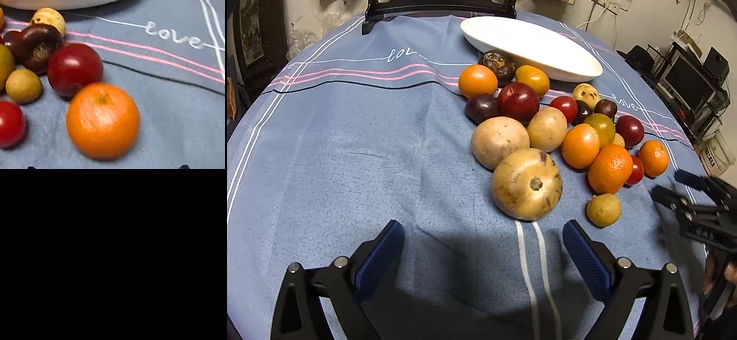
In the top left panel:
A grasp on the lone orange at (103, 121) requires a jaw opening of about 4.3 centimeters.
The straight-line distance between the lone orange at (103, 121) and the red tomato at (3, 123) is 6.2 centimeters.
